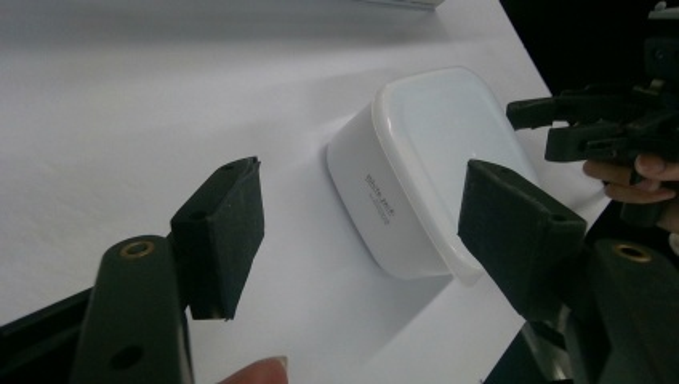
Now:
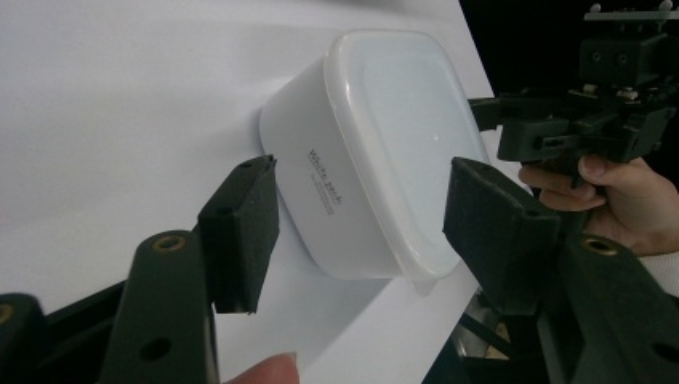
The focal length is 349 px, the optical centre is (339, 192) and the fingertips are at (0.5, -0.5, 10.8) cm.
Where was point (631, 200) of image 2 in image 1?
out of view
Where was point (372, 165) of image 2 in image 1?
[416, 182]
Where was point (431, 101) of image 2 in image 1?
[468, 123]
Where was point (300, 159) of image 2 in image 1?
[359, 182]
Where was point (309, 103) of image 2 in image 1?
[362, 137]
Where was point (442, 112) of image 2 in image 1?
[481, 131]
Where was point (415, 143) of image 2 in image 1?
[454, 160]
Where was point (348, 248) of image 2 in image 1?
[404, 251]
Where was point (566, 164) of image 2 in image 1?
[623, 161]
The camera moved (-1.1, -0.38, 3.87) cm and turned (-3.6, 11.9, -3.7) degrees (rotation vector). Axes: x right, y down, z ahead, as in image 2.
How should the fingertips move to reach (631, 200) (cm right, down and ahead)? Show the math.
In image 1: out of view, so can't triangulate
Depth ≈ 25.1 cm
Right of the camera ≈ 21.3 cm
Down from the camera ≈ 0.6 cm
Offset = (right, down, depth) − fingertips = (21.3, 0.6, 25.1) − (0.5, -0.5, 10.8) = (20.8, 1.1, 14.3) cm
Is that point where the fingertips would close? no
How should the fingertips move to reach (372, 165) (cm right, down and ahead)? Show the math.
In image 1: (416, 182)
Lens distortion: small
Corrected for the turn = (416, 182) rotated by (3.6, -11.9, 3.7) degrees = (344, 163)
Shift in x = 344 − 372 = -28 px
Pixels from centre = 344 − 339 = 5 px
Depth = (focal length × move right − pixels from centre × move ahead) ÷ shift = (349 × (-1.1) − 5 × 3.87) ÷ (-28) = (-383.9 − 19.35) ÷ (-28) = -403.25 ÷ (-28) = 14.4 cm
Right of the camera = (x − centre x) × depth ÷ focal length = (372 − 339) × 14.4 ÷ 349 = 1.4 cm
Down from the camera = (y − centre y) × depth ÷ focal length = (165 − 192) × 14.4 ÷ 349 = -1.1 cm
Offset = (right, down, depth) − fingertips = (1.4, -1.1, 14.4) − (0.5, -0.5, 10.8) = (0.9, -0.6, 3.6) cm
Is that point where the fingertips would close? no
